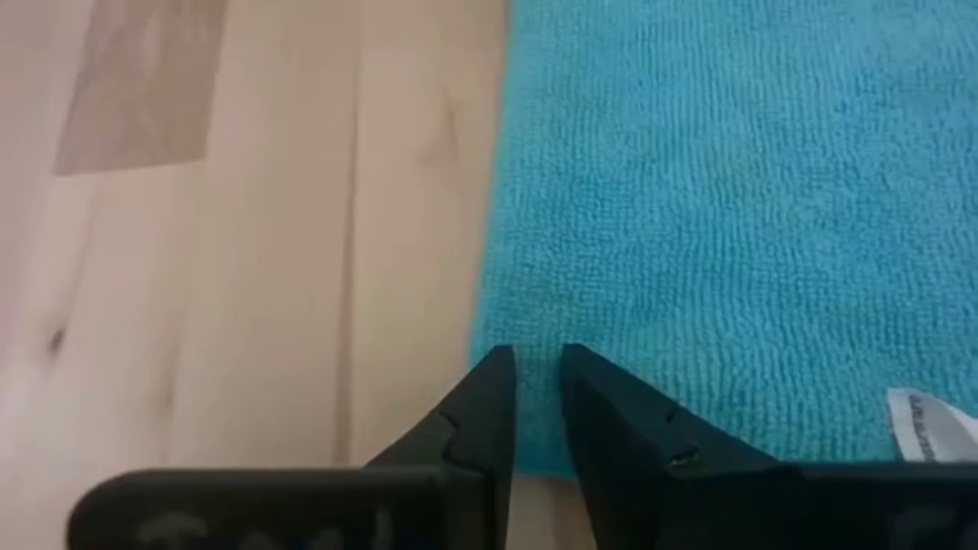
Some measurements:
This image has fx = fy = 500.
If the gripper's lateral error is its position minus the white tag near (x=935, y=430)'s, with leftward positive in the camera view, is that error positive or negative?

positive

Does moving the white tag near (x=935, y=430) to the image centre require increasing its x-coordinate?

no

